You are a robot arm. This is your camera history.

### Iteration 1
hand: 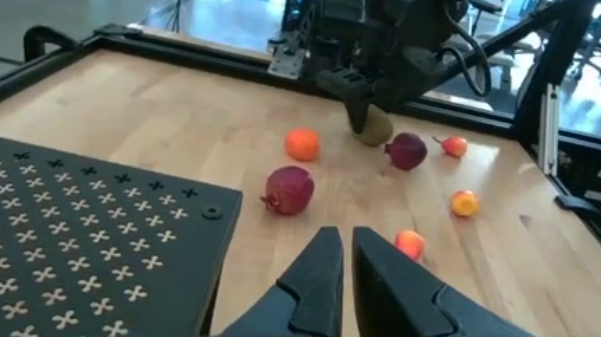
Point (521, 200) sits 57.7 cm from the camera.
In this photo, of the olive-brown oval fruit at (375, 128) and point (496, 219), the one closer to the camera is point (496, 219).

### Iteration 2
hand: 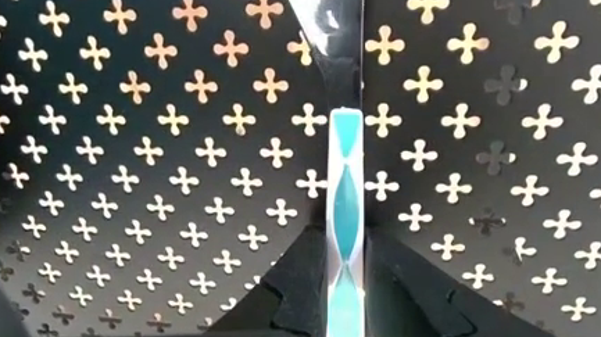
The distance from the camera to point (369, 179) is 10.2 cm.
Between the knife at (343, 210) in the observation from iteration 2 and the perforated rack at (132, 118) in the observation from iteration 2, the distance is 5.3 cm.
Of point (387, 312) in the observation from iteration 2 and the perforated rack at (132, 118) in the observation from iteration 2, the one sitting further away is the perforated rack at (132, 118) in the observation from iteration 2.
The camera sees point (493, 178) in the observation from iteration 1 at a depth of 61.7 cm.
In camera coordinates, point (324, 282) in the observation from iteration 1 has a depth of 7.5 cm.
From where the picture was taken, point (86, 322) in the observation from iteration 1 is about 13.9 cm away.
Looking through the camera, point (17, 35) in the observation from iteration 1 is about 303.2 cm away.
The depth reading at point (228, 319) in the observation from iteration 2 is 6.4 cm.
